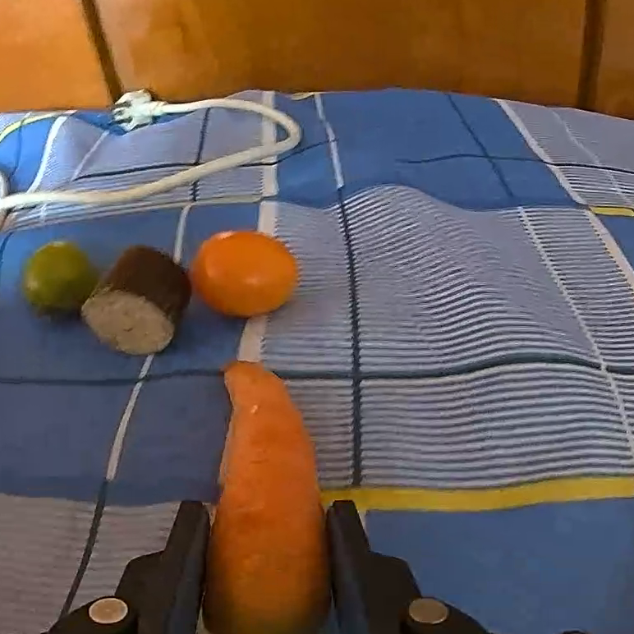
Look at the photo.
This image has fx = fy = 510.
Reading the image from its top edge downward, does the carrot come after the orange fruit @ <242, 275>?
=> yes
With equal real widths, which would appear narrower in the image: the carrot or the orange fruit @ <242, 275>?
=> the orange fruit
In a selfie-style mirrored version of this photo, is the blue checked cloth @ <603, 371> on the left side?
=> yes
